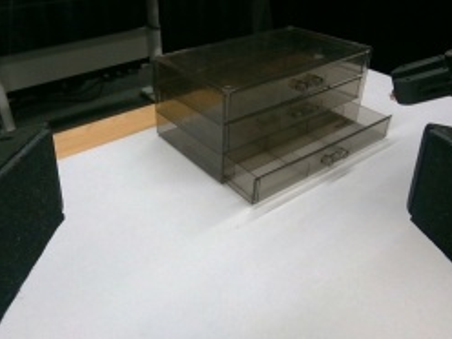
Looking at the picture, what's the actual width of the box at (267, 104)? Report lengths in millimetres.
256 millimetres
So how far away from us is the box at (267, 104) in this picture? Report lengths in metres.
0.412 metres
